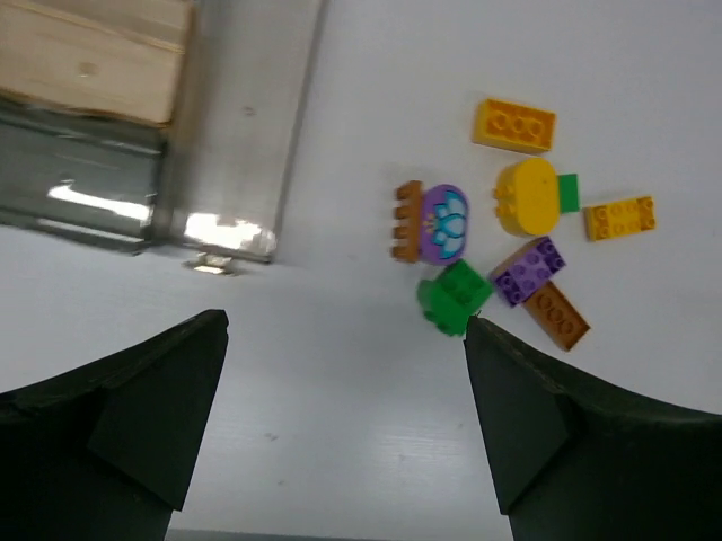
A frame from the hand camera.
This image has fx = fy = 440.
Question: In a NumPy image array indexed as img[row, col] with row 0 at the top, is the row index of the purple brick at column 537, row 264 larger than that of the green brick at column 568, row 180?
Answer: Yes.

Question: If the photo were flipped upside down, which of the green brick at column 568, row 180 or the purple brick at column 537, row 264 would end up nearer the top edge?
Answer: The purple brick.

